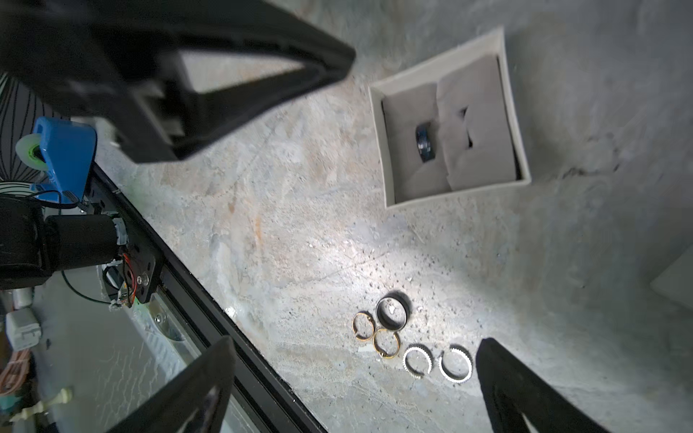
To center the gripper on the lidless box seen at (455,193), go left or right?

right

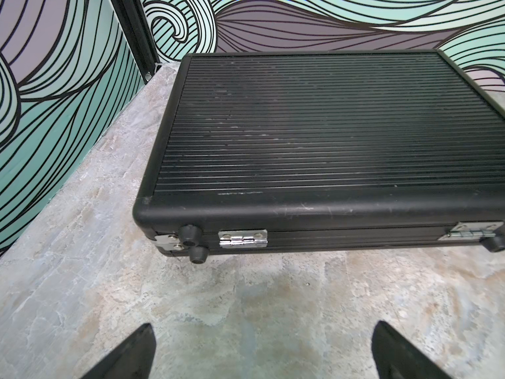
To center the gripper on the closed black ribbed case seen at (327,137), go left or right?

right

